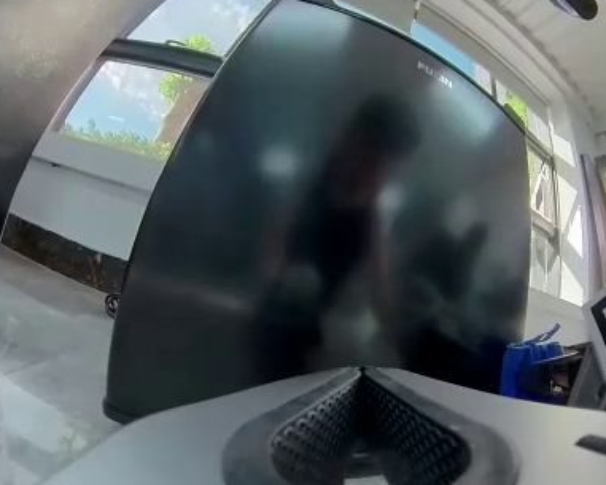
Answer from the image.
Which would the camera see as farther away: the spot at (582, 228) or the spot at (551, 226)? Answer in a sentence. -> The spot at (551, 226), it's more distant.
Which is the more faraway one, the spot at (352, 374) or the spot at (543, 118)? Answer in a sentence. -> I think the spot at (543, 118).
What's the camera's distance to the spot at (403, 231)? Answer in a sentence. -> I'd estimate 196 mm.
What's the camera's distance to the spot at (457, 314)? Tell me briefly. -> Depth: 196 mm.
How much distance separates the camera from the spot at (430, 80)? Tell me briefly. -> 223 mm or so.
